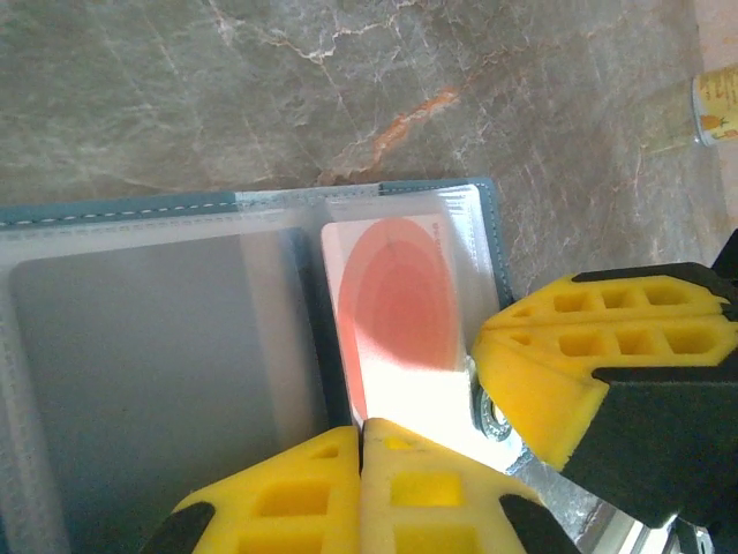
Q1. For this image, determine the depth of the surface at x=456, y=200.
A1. Its depth is about 0.148 metres.

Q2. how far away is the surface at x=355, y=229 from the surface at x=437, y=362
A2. Around 0.046 metres, point to point.

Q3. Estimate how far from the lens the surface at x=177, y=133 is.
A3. The camera is 0.093 metres from the surface at x=177, y=133.

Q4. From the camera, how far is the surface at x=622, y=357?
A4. That's 0.112 metres.

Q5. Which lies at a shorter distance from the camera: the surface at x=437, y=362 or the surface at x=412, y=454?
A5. I'd say the surface at x=412, y=454.

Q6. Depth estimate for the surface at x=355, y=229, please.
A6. The camera is 0.111 metres from the surface at x=355, y=229.

